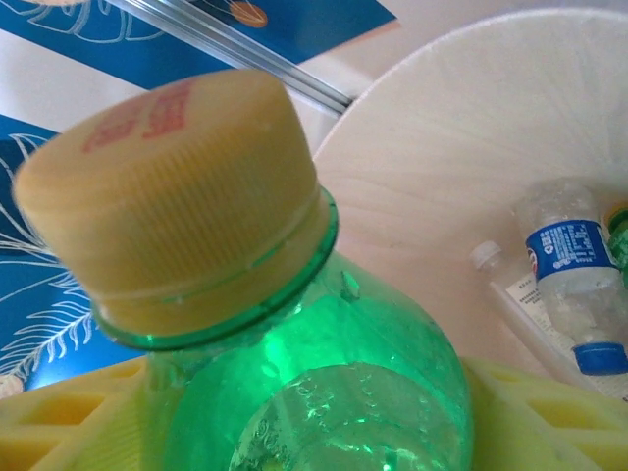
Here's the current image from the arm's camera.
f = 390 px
| the point at (83,62) camera range | 55 cm |
| the point at (24,373) camera distance | 55 cm |
| measured depth of the point at (278,311) | 7 cm |
| the point at (23,67) distance from viewpoint | 51 cm |
| true distance the point at (503,93) to the point at (217,49) | 55 cm |
| more distant: the point at (521,245) or the point at (503,93) | the point at (521,245) |
